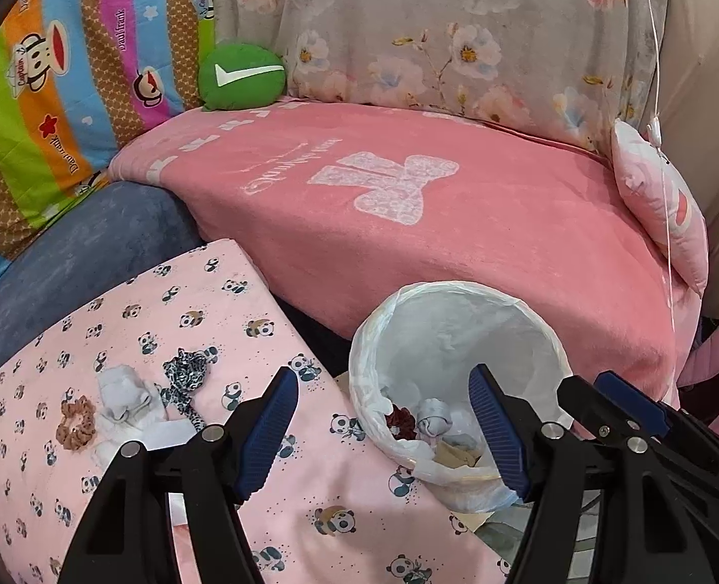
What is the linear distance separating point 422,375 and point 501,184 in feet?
1.247

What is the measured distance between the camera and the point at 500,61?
0.629m

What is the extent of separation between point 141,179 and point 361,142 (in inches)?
23.82

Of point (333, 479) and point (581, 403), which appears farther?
point (333, 479)

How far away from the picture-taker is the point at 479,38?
60.6 centimetres

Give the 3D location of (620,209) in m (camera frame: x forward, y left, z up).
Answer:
(0.490, -0.563, 0.181)

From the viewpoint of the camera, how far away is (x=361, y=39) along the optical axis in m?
0.758

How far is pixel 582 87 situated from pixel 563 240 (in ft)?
1.892

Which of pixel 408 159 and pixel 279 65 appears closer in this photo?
pixel 408 159

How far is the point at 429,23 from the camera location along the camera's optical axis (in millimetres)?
632

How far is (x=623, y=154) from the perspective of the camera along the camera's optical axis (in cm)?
45.2

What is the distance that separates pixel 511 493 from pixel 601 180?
75.4 centimetres

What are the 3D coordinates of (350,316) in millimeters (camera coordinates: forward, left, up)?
(521, 16, -40)

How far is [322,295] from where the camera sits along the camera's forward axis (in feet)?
1.756

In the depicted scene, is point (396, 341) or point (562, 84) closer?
point (396, 341)

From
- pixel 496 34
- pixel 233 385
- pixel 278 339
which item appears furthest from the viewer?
pixel 496 34

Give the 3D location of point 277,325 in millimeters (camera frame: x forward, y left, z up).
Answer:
(358, 96, -39)

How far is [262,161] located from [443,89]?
0.603m

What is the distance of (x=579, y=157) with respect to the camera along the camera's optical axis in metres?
0.675

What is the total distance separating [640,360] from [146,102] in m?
1.387

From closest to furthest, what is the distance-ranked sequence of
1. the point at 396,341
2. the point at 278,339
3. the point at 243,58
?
the point at 278,339 → the point at 396,341 → the point at 243,58

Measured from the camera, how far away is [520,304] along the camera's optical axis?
1.157 ft

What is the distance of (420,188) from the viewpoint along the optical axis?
1.647 ft
